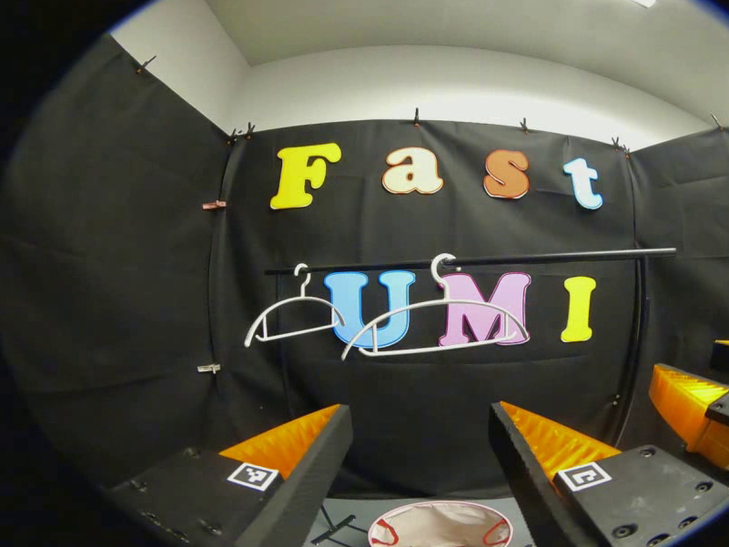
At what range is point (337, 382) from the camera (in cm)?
104.8

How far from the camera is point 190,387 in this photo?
34.70 inches

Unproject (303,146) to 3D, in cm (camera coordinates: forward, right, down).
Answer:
(116.1, -29.4, -63.0)

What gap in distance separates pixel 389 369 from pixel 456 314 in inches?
13.38

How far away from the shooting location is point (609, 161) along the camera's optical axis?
36.75 inches

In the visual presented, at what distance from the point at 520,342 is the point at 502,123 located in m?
1.190

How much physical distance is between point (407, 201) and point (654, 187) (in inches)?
44.26

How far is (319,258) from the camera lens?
110.2 centimetres

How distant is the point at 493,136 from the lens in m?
1.060

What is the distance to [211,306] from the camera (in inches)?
42.06

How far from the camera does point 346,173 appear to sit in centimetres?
112.3

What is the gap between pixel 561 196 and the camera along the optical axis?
98.1cm

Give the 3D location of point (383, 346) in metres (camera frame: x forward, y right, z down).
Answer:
(1.041, 0.064, 0.304)

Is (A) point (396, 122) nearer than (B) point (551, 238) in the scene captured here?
No

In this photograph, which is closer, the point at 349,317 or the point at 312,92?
the point at 349,317

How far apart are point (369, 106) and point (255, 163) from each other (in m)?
0.841

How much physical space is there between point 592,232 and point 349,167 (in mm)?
1085

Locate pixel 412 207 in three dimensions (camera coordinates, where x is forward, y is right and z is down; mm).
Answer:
(1081, 179, -291)

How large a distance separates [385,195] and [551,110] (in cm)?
133.9

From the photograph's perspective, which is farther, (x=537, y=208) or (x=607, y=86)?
(x=607, y=86)

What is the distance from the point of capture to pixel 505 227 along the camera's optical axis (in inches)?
39.69
